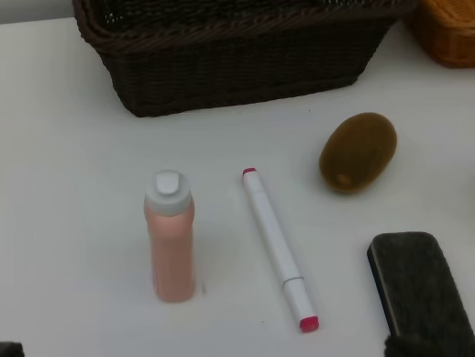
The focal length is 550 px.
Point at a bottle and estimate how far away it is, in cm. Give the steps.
Pixel: (171, 246)
Edge pixels: (149, 237), (193, 236)
Span in pixels = √((193 − 149)² + (237 − 236)²) = 44 px
True span ≈ 3.0 cm
Distance = focal length × true span / span in pixels = 550 × 3.0 / 44 = 37.5 cm
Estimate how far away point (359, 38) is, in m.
0.519
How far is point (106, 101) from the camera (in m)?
0.569
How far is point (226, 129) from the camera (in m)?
0.545
